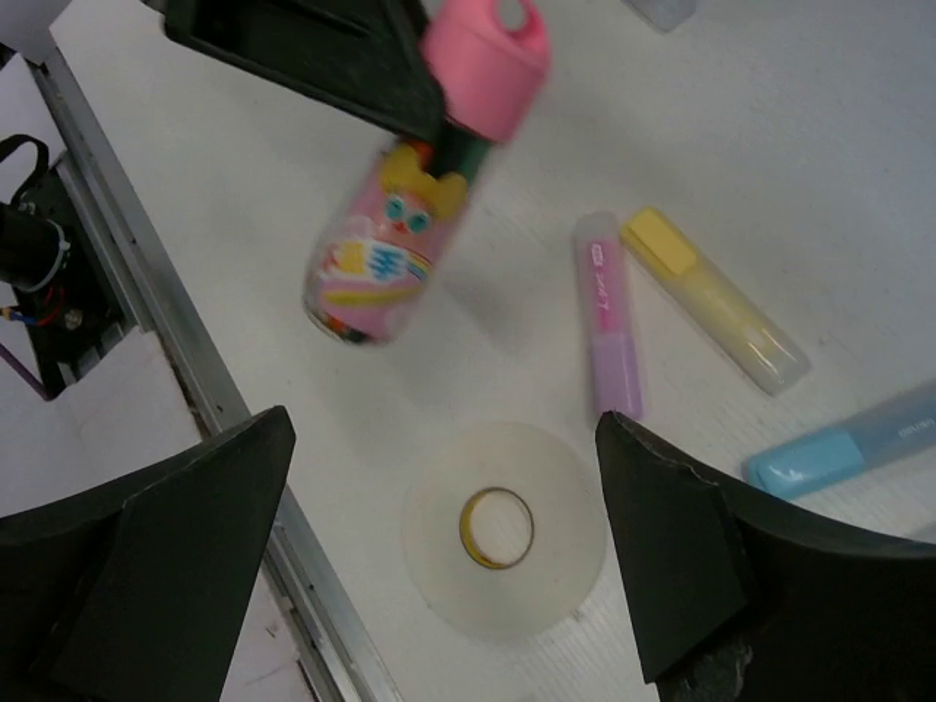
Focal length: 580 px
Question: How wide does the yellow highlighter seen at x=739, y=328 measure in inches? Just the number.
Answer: 1.0

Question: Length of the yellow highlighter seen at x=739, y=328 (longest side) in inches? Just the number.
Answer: 4.5

